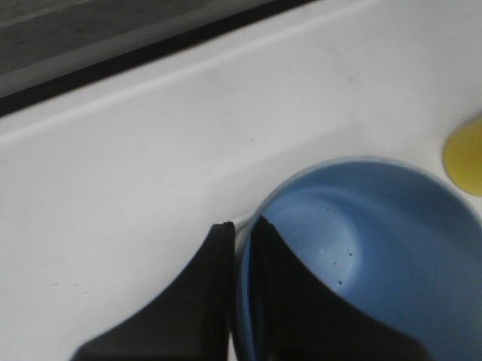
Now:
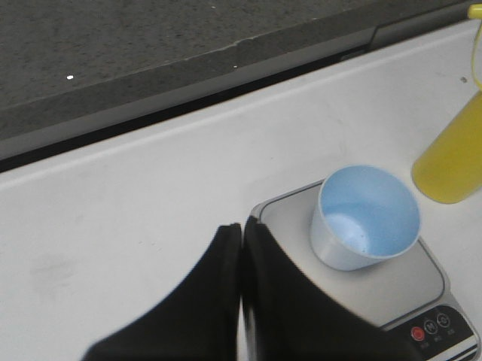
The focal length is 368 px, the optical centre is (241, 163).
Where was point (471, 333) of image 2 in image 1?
out of view
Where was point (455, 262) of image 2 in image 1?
out of view
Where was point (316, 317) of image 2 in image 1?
on the gripper
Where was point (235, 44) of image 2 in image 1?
out of view
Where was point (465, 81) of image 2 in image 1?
out of view
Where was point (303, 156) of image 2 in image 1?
[299, 135]
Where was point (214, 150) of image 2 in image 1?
[169, 129]
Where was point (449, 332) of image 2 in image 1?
out of view
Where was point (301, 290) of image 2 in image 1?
on the gripper
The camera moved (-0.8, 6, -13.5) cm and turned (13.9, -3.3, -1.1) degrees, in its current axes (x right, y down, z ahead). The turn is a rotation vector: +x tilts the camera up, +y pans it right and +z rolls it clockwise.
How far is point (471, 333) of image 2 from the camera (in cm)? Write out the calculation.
Same point in image 1: out of view, so can't triangulate
Depth by eye: about 32.8 cm
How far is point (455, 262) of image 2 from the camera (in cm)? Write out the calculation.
Same point in image 1: out of view, so can't triangulate
Depth by eye: about 37.9 cm
